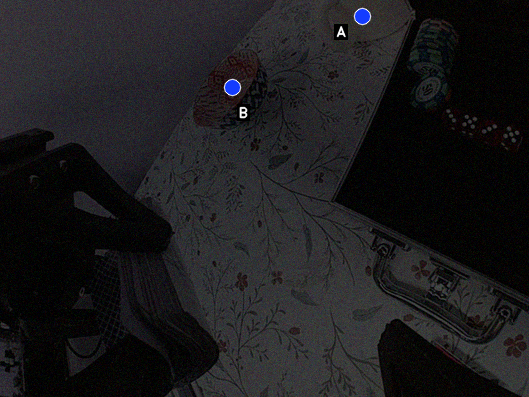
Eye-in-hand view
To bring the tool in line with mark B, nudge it left.
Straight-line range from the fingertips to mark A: 30 centimetres.
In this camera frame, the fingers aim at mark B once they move up.
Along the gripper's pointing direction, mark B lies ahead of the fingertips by 35 centimetres.
